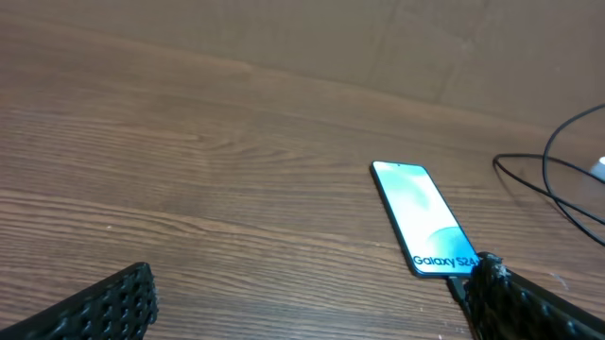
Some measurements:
the phone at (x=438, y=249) separation from fingertips	24 cm
